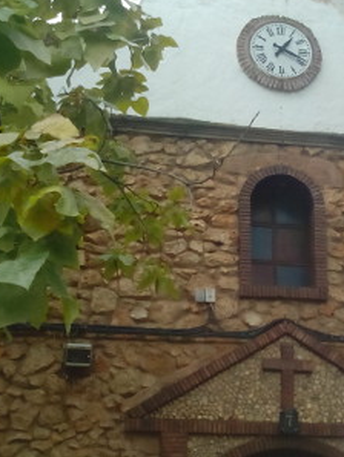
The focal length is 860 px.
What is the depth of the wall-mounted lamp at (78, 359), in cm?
656.6
